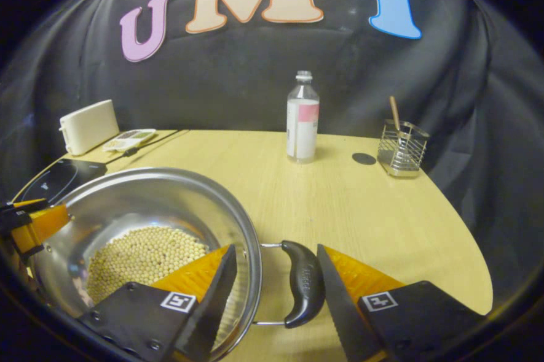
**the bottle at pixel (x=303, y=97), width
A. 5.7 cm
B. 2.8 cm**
A

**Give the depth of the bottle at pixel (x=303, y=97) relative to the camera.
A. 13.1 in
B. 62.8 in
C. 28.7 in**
A

